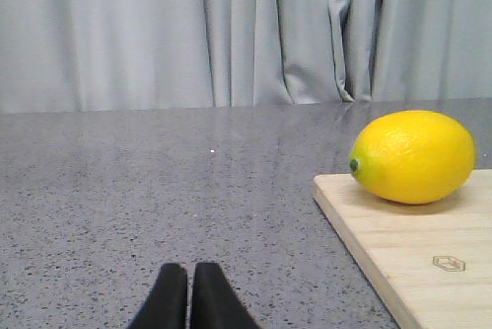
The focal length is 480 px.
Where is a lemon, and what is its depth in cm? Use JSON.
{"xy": [412, 156], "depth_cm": 31.2}
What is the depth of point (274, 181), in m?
0.440
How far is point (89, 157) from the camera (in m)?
0.513
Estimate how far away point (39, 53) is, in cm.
67.5
